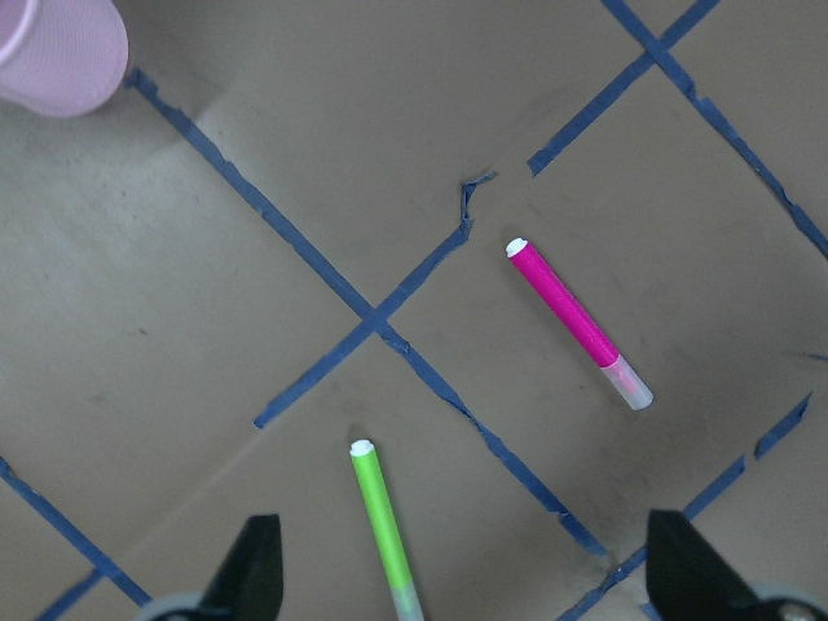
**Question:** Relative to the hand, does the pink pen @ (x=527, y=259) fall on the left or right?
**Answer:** right

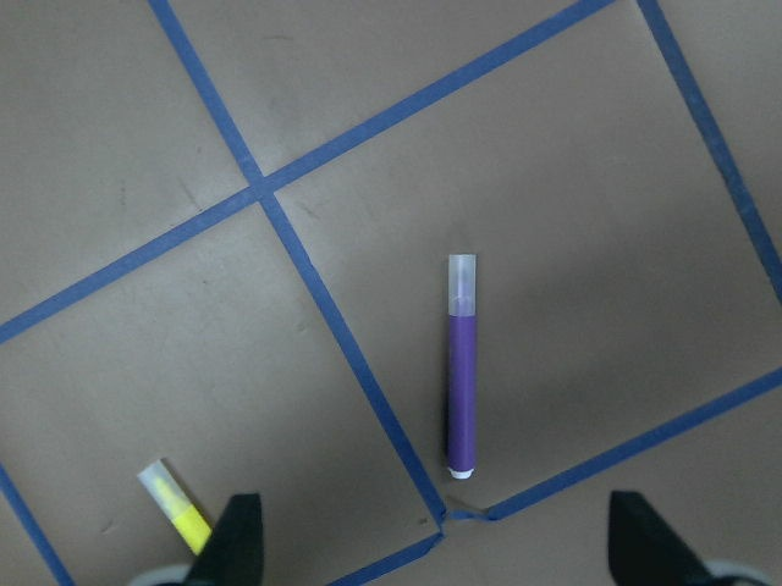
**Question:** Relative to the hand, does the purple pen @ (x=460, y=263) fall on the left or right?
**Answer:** right

